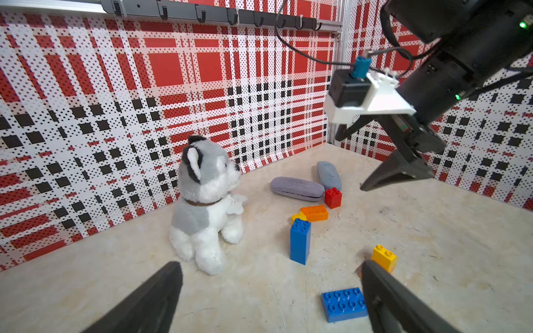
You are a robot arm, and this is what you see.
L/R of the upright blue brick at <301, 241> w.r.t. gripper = right
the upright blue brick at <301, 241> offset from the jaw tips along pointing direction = 188mm
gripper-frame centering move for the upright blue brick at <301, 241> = right: 59mm, down: 190mm
